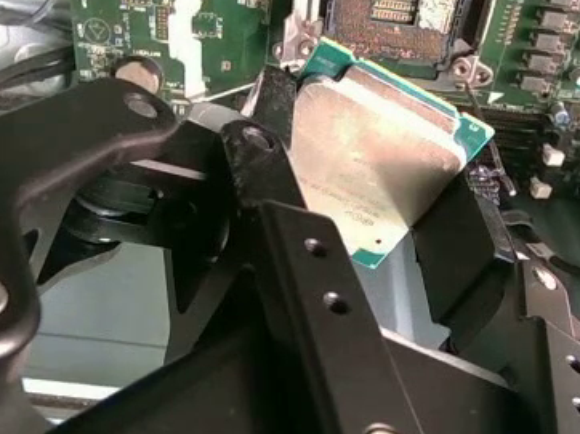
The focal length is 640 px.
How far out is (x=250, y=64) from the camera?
295 mm

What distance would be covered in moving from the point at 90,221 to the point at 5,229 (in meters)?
0.033

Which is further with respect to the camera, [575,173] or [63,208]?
[575,173]

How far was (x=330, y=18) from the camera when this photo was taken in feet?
0.897

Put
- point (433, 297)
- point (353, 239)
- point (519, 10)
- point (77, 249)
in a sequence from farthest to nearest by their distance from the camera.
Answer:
point (519, 10) → point (353, 239) → point (433, 297) → point (77, 249)

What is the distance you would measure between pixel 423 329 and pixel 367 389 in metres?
0.191

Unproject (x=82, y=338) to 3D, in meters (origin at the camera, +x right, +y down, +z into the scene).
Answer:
(-0.073, 0.043, 0.229)

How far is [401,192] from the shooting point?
0.486 ft

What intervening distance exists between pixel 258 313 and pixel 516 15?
0.233 meters

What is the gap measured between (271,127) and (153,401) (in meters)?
0.066

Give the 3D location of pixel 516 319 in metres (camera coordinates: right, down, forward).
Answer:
(0.038, 0.017, 0.106)

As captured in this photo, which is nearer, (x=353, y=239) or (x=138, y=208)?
(x=138, y=208)

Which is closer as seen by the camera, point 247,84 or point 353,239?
point 353,239

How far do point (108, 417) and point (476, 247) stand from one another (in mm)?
85

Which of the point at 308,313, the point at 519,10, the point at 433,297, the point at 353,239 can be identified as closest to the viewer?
the point at 308,313

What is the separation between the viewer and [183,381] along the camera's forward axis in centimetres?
7.2

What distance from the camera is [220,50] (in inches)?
11.46

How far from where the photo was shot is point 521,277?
0.115m

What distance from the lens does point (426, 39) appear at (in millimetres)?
277

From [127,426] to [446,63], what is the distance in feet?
0.827

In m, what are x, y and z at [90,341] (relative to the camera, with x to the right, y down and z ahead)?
(-0.069, 0.043, 0.228)

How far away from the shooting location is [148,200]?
0.110 m

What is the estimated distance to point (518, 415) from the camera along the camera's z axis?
0.286 feet
